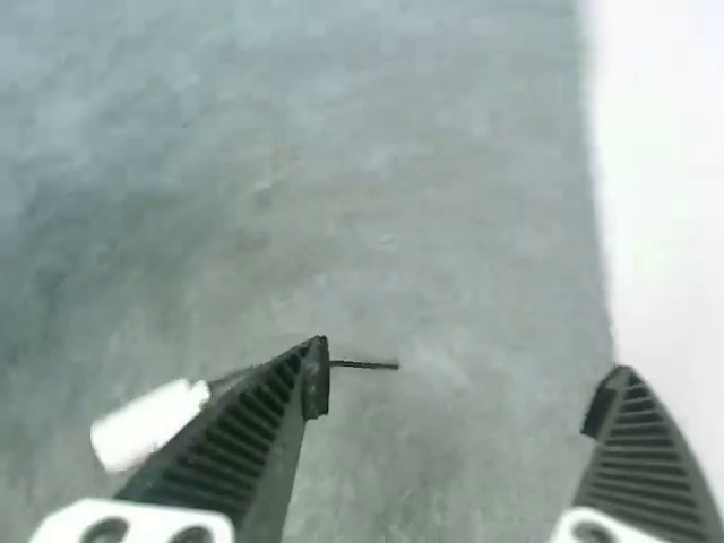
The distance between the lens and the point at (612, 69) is 411 mm.
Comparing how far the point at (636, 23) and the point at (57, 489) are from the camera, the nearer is the point at (57, 489).
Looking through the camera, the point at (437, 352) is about 352 mm away.
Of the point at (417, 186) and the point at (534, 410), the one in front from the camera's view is the point at (417, 186).
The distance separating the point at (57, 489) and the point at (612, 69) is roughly 470 mm.
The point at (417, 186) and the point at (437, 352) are 114 mm apart.
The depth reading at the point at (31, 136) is 245 mm.
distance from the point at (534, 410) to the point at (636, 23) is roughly 305 mm
